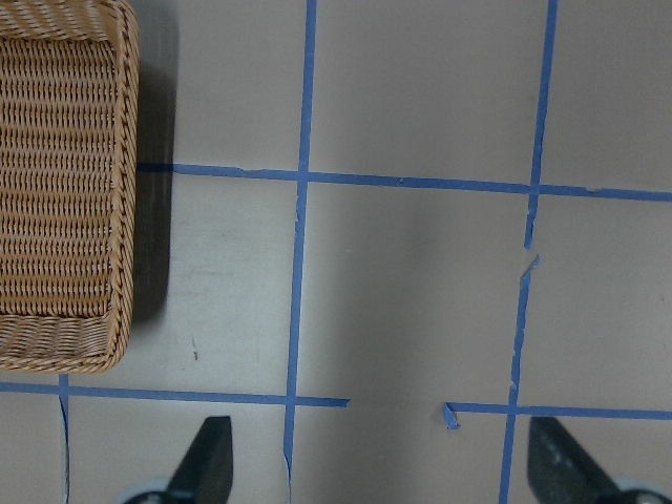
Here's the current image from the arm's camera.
Judge whether pixel 637,182 lies more than 40 centimetres away from the camera. Yes or no?
Answer:
yes
Judge whether pixel 79,271 lies more than 20 centimetres away from the camera. Yes or no?
Answer:
yes
Judge whether pixel 516,343 lies more than 100 centimetres away from the camera. Yes or no?
Answer:
no
Judge whether pixel 439,41 lies more than 30 centimetres away from the camera. Yes or no?
Answer:
yes
